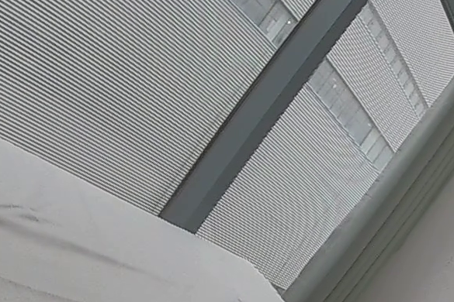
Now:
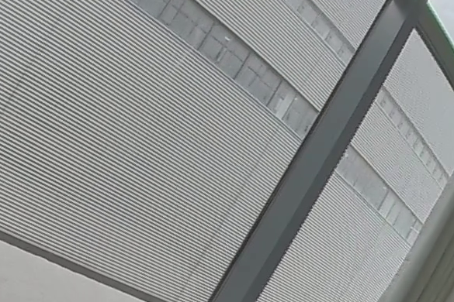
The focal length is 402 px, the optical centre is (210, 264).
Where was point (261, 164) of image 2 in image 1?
[234, 61]
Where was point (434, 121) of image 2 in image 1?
[420, 45]
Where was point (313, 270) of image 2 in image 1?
[280, 179]
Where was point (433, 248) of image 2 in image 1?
[405, 173]
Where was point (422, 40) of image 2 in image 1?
out of view
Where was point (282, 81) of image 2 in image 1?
out of view
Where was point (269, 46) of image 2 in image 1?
out of view
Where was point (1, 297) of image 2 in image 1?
out of view
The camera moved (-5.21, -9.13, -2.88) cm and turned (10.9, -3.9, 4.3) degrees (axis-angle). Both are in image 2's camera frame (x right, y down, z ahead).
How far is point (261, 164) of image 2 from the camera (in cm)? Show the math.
Match in image 1: (234, 61)
Lens distortion: too large to triangulate
Depth by eye: about 146.4 cm
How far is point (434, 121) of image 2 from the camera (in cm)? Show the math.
Match in image 1: (420, 45)
Lens distortion: too large to triangulate
Depth by eye: about 172.0 cm
